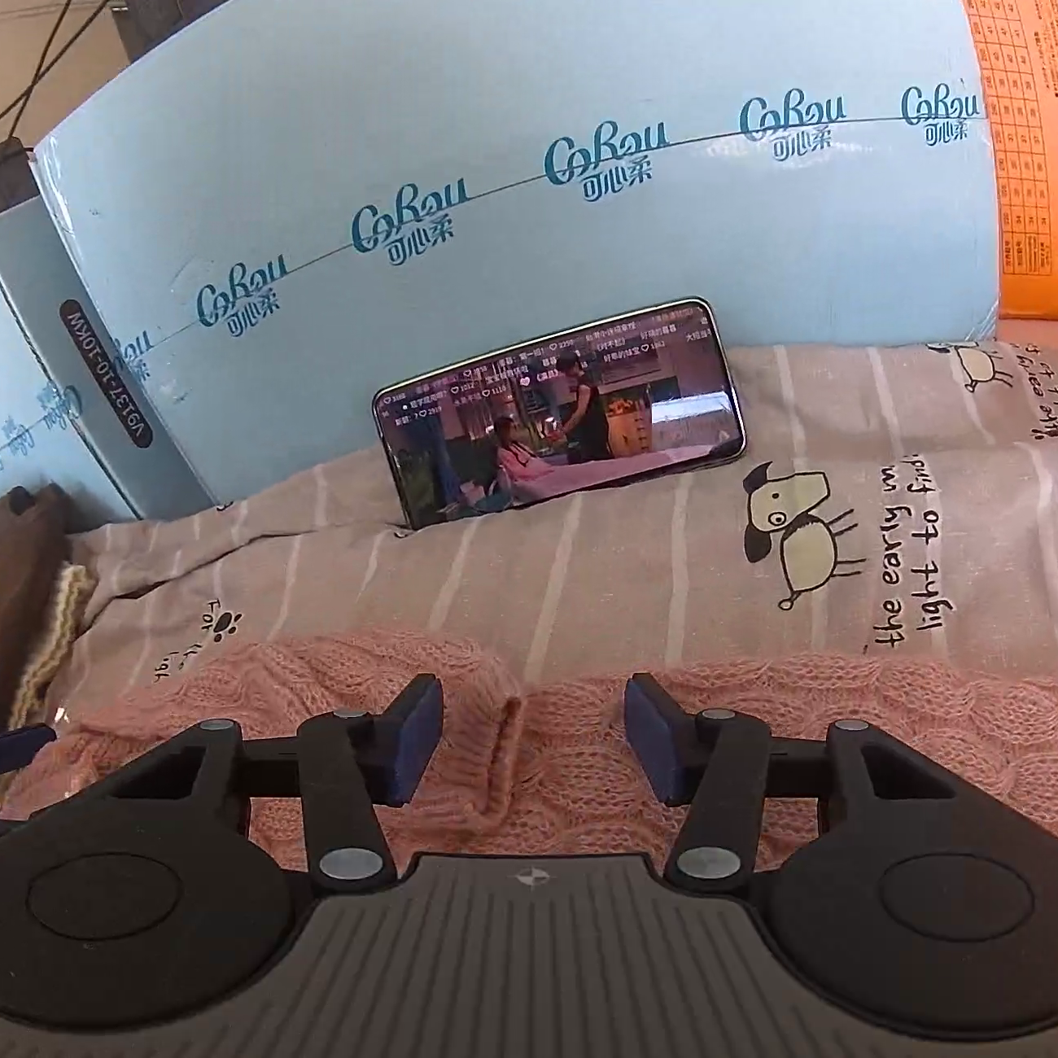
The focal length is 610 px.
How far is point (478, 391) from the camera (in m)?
0.27
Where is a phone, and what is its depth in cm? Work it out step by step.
Location: (622, 398)
Edges: (387, 458), (729, 374)
Size in pixels = sqrt((729 - 387)^2 + (458 - 374)^2) = 352 px
Actual size: about 16.5 cm
Distance = focal length * actual size / size in pixels = 610 * 16.5 / 352 = 28.6 cm
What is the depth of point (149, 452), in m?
0.36
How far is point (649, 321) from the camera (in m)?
0.26
